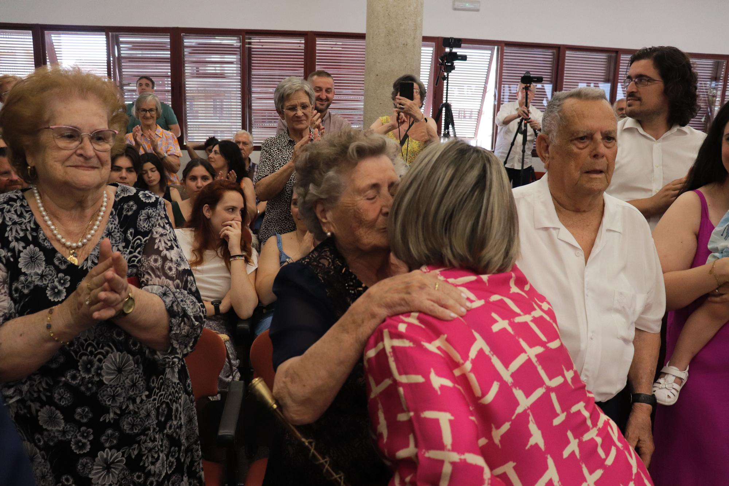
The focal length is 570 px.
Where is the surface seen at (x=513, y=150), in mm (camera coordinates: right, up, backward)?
(2202, 1371, -8406)

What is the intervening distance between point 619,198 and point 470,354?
7.60ft

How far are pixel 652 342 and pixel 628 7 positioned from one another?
30.0 ft

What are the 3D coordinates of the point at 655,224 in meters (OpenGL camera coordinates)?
(1.41, 0.09, -2.76)

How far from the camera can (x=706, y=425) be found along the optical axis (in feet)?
6.45

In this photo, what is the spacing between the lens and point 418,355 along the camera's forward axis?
1.03 meters

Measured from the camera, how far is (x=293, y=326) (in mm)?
1391

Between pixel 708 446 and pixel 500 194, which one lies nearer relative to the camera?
pixel 500 194

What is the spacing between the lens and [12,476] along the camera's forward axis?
1.83m

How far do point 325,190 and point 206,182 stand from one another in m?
3.44

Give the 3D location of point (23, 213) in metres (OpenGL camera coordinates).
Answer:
(-0.94, 0.08, -1.57)

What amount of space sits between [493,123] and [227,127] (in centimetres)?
437

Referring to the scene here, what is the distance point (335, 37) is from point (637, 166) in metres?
6.81

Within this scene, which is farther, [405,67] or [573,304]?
[405,67]

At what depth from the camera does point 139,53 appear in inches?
338

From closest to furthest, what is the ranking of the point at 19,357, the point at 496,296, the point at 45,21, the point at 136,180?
the point at 496,296, the point at 19,357, the point at 136,180, the point at 45,21

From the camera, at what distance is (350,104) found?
362 inches

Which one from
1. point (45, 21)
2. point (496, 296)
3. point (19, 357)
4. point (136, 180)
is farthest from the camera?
point (45, 21)

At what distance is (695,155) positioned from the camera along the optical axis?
2.92 meters

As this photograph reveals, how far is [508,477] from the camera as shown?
3.52 ft

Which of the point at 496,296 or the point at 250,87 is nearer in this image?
the point at 496,296

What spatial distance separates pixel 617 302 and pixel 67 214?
1.71 m

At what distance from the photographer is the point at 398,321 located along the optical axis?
1101mm
